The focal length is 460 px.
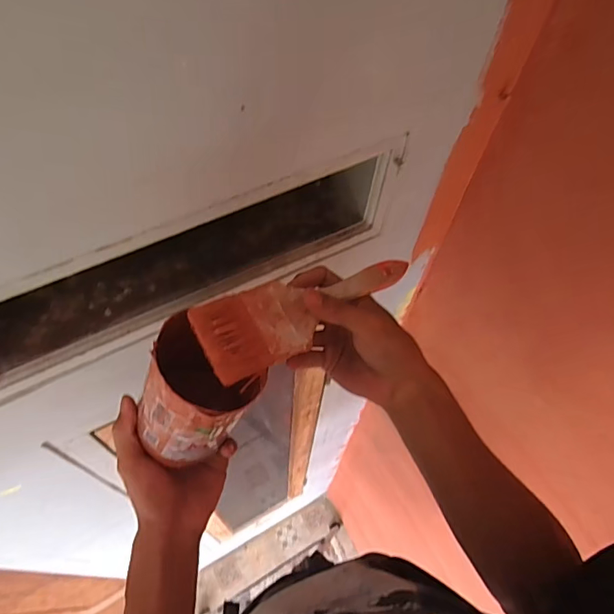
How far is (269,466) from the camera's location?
2.318 m

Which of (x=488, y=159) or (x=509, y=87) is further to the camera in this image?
(x=488, y=159)

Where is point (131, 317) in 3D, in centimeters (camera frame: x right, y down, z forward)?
(-18.6, 1.1, 48.5)

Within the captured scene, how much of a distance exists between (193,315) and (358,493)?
1771 millimetres

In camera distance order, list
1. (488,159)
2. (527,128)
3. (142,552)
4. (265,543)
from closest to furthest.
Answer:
1. (142,552)
2. (527,128)
3. (488,159)
4. (265,543)

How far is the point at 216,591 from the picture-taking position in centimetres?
230.5

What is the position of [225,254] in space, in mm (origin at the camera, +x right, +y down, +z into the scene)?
(-95, -61, 530)

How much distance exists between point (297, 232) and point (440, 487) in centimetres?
31.9

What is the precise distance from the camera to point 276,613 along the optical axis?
403mm

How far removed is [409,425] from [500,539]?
0.133m

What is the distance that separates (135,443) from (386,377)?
8.58 inches

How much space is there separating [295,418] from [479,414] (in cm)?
46.9

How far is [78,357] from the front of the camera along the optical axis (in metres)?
0.467

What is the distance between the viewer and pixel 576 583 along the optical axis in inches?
14.67

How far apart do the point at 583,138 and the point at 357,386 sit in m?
0.339

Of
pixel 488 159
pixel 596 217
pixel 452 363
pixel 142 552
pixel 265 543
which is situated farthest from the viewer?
pixel 265 543

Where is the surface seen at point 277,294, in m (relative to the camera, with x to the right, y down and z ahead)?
(-0.024, -0.010, 0.367)

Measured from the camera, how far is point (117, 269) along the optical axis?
0.507 m

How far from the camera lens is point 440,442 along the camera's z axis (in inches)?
15.80

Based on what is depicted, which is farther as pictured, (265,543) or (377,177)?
(265,543)

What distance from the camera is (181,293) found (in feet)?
1.645

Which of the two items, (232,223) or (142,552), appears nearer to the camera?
(142,552)

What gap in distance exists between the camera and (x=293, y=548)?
92.03 inches
